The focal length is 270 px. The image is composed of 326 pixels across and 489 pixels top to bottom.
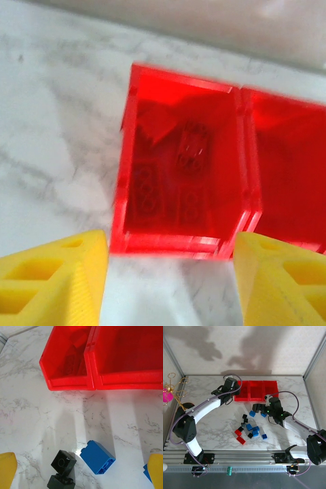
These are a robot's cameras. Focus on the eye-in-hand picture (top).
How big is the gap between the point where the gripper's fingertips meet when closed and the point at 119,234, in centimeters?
14.5

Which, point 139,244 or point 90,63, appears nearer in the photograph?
point 139,244

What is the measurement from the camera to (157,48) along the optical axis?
1.254 ft

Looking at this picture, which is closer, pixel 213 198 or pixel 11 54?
pixel 213 198

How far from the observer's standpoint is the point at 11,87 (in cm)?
30.7

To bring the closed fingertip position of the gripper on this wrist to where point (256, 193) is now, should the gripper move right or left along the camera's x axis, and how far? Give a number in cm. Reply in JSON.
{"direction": "right", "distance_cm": 8.4}

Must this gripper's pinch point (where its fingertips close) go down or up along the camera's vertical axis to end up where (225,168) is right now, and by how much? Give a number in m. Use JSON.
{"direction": "up", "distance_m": 0.024}

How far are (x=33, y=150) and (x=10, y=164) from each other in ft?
0.086

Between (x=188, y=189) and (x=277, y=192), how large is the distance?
0.132 meters

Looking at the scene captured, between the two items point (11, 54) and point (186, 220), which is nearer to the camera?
point (186, 220)

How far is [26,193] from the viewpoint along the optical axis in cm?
27.2

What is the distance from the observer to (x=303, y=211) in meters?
0.322

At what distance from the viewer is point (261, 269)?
69 millimetres

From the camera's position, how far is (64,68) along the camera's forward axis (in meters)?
0.333

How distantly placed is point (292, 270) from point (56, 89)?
32.1 cm

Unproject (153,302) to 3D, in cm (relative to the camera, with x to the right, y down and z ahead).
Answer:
(-1.0, 13.9, 26.5)

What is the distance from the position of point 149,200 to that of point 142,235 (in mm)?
43

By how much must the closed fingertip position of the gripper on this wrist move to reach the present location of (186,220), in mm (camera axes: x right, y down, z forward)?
(22, 31, 184)

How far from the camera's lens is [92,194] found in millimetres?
288

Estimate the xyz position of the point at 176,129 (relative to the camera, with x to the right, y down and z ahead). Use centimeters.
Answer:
(1.6, -4.0, 31.6)

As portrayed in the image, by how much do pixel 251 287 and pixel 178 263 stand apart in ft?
0.721

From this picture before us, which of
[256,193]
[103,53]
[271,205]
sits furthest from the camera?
[103,53]

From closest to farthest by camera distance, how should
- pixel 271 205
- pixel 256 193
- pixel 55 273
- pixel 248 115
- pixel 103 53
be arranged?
pixel 55 273 < pixel 256 193 < pixel 248 115 < pixel 271 205 < pixel 103 53

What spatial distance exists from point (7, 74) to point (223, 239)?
304 mm

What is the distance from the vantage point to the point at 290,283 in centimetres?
6.0

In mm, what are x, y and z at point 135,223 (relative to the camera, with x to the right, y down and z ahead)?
(-27, 59, 262)

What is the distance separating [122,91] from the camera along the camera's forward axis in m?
0.342
